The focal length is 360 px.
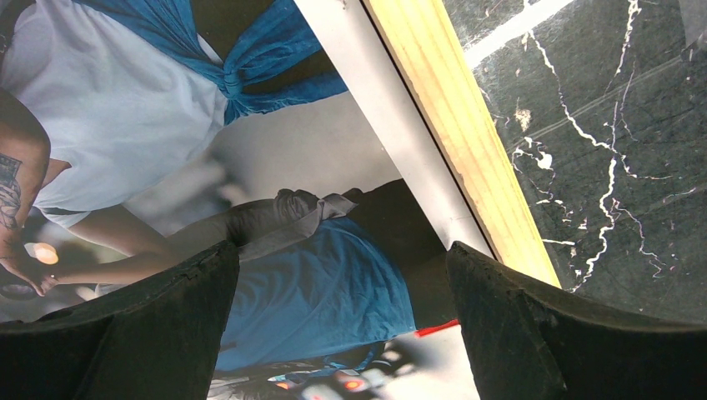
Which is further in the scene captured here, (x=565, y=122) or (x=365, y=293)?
(x=365, y=293)

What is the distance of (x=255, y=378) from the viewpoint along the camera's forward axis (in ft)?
0.64

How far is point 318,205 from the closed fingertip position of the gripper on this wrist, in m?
0.02

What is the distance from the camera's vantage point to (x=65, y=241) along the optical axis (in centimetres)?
14.2

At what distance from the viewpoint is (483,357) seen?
0.11 meters

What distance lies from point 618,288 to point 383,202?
137 mm

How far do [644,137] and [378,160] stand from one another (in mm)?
105

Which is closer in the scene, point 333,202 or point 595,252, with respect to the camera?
point 333,202

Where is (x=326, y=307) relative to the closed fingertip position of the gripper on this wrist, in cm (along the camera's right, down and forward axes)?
(-0.7, 3.2, 2.2)

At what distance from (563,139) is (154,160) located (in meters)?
0.15

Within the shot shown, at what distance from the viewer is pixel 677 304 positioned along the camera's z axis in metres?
0.19

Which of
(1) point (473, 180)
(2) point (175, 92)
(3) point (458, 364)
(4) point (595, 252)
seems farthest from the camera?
(3) point (458, 364)

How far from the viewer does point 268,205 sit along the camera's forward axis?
0.14 meters

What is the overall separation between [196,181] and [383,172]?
0.07 metres

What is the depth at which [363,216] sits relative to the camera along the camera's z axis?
14.6 centimetres

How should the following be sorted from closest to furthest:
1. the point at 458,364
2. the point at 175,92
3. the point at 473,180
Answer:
1. the point at 175,92
2. the point at 473,180
3. the point at 458,364

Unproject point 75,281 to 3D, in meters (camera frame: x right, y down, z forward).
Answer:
(-0.117, 0.033, 0.153)

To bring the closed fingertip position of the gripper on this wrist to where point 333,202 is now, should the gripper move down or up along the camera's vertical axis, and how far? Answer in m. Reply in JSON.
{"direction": "up", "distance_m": 0.018}

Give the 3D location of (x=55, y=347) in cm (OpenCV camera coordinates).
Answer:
(-4.6, 2.3, 5.6)

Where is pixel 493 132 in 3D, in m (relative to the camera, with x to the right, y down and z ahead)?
(0.054, -0.026, 0.133)

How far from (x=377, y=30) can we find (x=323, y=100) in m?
0.03

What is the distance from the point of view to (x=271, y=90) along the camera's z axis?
0.12m

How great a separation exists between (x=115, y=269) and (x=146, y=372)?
0.290 feet

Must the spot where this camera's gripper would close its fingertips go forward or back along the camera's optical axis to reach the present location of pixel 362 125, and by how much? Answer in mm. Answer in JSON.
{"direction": "back", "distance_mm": 23}

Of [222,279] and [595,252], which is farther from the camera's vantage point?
[595,252]

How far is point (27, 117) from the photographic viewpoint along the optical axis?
11.6 cm

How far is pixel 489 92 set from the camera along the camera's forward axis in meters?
0.12
